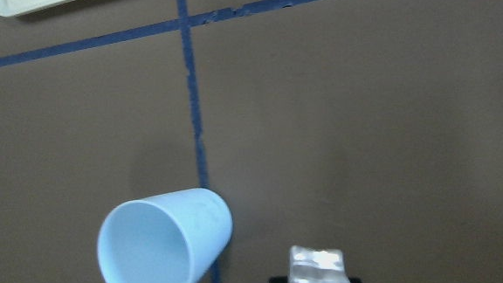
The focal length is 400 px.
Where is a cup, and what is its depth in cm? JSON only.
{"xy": [160, 242], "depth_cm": 33.1}
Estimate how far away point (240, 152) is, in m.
0.343
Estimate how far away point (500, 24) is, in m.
0.281
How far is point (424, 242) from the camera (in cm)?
29.6
